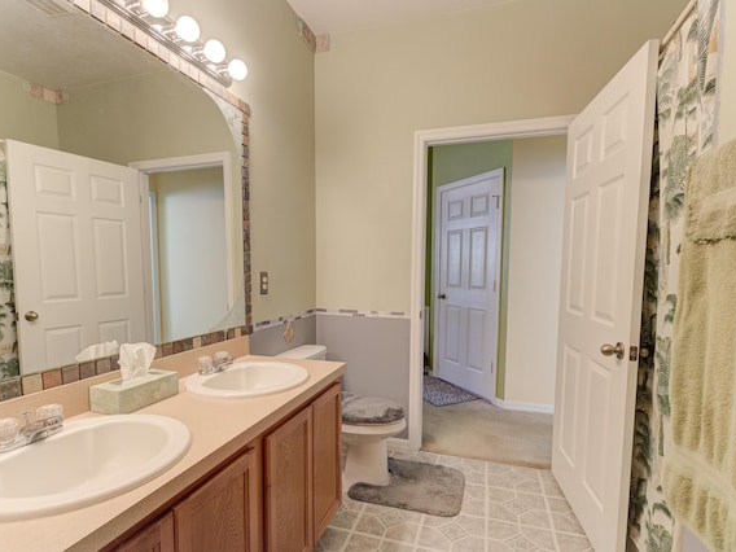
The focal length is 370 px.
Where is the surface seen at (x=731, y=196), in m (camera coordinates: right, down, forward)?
(0.68, -0.15, 0.69)

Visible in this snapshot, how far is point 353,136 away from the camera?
2.36m

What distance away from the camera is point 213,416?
103 cm

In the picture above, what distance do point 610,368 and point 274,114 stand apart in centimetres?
199

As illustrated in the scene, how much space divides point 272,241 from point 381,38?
56.6 inches

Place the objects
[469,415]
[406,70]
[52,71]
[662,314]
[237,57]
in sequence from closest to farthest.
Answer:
[52,71] < [662,314] < [237,57] < [406,70] < [469,415]

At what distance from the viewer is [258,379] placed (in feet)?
5.06

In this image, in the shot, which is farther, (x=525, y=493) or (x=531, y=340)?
(x=531, y=340)

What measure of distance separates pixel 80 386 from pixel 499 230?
285 cm

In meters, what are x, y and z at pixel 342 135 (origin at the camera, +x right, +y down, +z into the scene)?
(-0.16, -0.91, 2.37)

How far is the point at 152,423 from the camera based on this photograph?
37.3 inches

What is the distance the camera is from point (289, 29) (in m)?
2.08

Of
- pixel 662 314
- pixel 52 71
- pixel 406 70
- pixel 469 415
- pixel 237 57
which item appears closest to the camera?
pixel 52 71

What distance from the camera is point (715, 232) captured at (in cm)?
72

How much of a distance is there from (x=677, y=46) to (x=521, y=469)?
84.2 inches

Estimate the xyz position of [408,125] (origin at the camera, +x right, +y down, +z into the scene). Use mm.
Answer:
(251, -928, 2250)

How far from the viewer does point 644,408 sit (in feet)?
4.52

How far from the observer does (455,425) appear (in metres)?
2.74

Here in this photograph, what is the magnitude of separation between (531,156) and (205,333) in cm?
262

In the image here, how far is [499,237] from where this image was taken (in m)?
3.05

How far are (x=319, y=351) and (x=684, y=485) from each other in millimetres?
1694

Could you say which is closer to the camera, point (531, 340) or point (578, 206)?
point (578, 206)

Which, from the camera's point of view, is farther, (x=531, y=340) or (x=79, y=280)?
(x=531, y=340)
